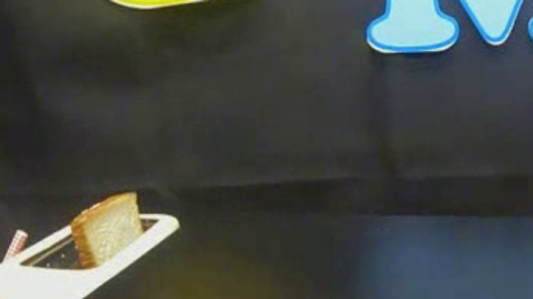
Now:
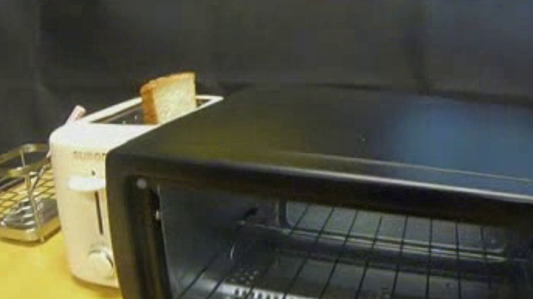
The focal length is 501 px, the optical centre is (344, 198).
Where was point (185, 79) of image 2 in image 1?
[124, 203]
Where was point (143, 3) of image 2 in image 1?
[83, 101]
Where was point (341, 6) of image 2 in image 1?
[295, 92]
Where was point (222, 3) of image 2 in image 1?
[165, 97]
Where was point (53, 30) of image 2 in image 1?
out of view
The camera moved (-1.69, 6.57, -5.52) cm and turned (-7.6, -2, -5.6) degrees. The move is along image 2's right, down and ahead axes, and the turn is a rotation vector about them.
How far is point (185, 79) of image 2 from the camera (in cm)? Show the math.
In image 1: (124, 203)
Lens distortion: too large to triangulate
Estimated depth ≈ 46.8 cm
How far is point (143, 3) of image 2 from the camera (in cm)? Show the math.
In image 1: (83, 101)
Lens distortion: too large to triangulate
Estimated depth ≈ 63.5 cm
